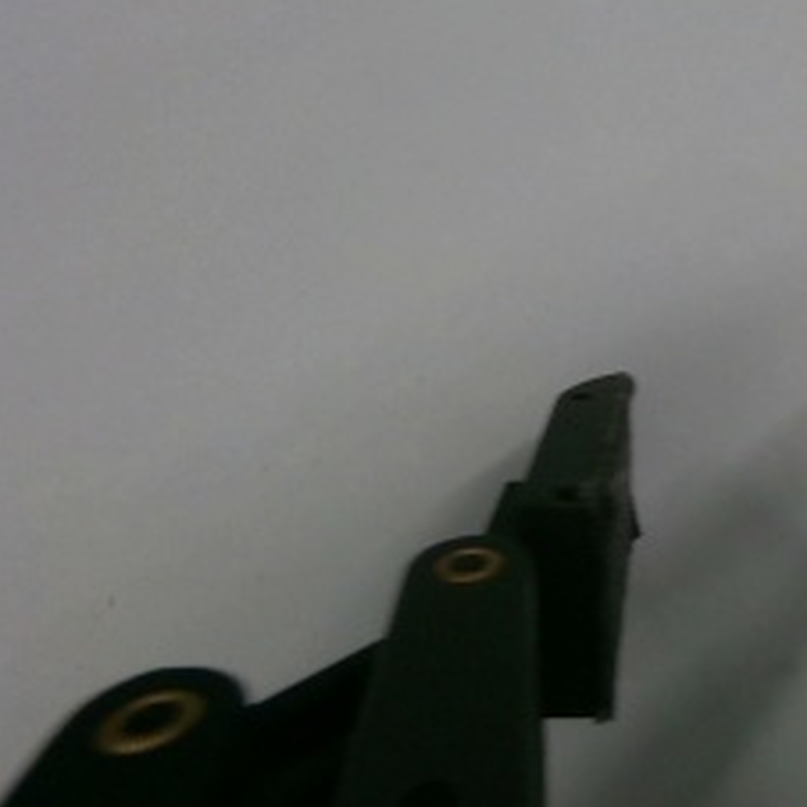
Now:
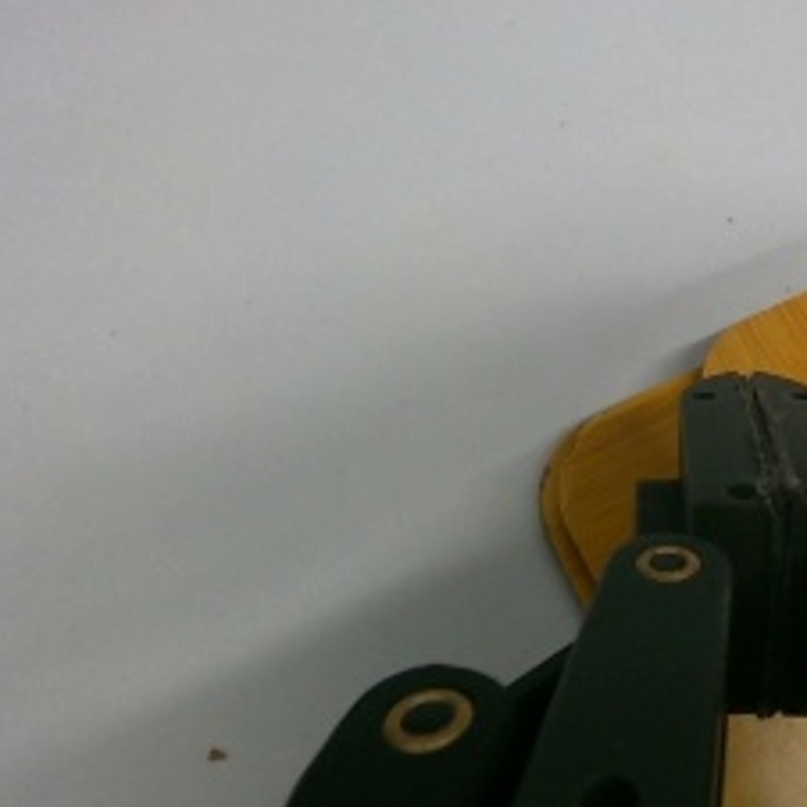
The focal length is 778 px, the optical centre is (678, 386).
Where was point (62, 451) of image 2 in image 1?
out of view
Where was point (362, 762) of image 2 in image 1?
on the gripper
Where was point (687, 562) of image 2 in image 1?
on the gripper
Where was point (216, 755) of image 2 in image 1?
out of view
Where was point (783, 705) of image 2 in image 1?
on the gripper
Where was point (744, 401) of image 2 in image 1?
on the gripper
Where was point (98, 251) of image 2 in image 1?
out of view
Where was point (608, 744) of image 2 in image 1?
on the gripper
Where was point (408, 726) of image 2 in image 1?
on the gripper
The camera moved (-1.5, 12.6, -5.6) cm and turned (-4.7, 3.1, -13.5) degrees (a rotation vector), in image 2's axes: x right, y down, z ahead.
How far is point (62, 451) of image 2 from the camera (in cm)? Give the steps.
In image 1: out of view, so can't triangulate
Depth ≈ 10.9 cm
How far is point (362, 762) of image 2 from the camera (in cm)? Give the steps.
In image 1: it moves with the camera, so can't triangulate
Depth ≈ 5.2 cm
